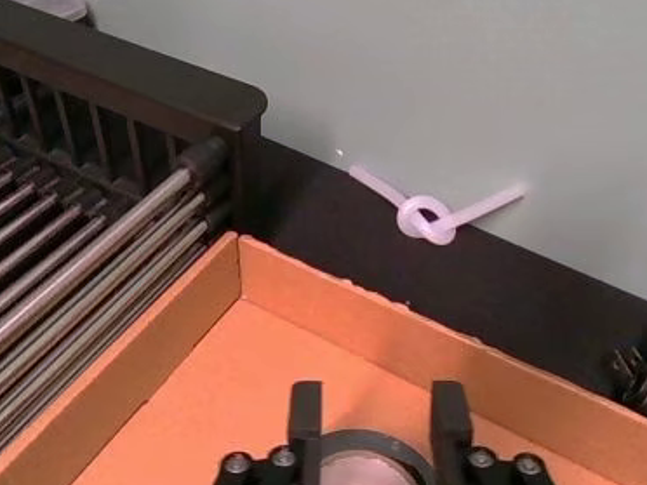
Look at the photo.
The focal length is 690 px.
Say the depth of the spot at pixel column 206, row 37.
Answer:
Approximately 0.399 metres
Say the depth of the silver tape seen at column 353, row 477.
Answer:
Approximately 0.251 metres
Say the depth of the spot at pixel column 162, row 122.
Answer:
Approximately 0.294 metres
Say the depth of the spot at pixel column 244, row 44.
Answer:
Approximately 0.385 metres
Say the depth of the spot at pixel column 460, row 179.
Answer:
Approximately 0.355 metres
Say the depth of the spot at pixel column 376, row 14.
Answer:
Approximately 0.323 metres
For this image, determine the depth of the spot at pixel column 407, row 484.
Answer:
Approximately 0.242 metres
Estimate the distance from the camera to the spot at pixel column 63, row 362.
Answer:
Approximately 0.245 metres
